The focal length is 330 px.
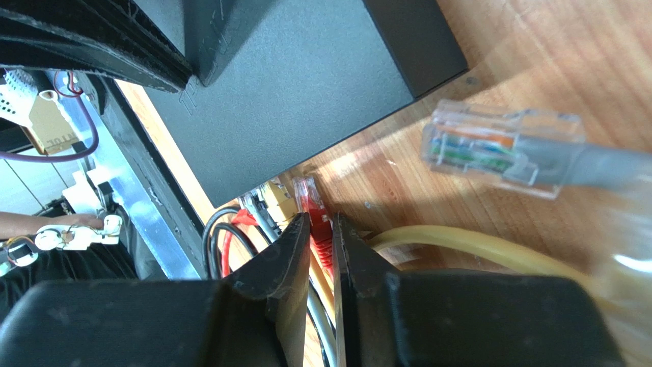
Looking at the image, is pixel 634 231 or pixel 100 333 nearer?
pixel 100 333

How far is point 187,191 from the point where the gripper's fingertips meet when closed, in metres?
0.222

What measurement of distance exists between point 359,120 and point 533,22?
41 mm

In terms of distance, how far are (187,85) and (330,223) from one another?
0.087 m

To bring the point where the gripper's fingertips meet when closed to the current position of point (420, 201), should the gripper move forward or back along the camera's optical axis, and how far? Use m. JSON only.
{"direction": "back", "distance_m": 0.038}

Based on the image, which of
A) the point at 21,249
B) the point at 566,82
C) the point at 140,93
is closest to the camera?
the point at 566,82

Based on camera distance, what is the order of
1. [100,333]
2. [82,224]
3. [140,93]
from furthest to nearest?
[82,224] > [140,93] > [100,333]

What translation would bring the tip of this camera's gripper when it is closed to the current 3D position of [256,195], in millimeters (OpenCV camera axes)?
(-32, -11, 12)

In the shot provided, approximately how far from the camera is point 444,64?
0.245ft

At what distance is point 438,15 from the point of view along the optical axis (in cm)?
7.6

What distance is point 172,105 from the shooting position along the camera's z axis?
16.6 cm

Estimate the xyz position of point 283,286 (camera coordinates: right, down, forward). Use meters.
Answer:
(-0.008, 0.022, 0.069)

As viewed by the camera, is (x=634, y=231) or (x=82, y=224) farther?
(x=82, y=224)

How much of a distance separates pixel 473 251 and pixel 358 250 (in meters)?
0.035

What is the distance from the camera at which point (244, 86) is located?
0.111 meters

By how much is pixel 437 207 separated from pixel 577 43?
0.058 meters

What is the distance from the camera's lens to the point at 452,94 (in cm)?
8.6

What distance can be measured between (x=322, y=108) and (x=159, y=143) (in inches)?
11.08

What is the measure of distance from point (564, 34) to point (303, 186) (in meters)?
0.103

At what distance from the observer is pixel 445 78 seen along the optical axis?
7.5 centimetres

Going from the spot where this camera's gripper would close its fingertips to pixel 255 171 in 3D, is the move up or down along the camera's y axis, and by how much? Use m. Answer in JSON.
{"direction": "up", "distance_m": 0.022}

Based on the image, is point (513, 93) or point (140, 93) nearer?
point (513, 93)

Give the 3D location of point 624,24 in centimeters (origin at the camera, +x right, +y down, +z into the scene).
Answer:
(5.4, -2.8, 5.8)

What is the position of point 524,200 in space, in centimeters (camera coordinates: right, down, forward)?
(5.3, 0.5, 8.6)

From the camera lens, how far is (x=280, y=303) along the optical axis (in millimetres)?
57

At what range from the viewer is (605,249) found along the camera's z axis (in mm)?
77

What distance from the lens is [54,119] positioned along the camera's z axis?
10.946 ft
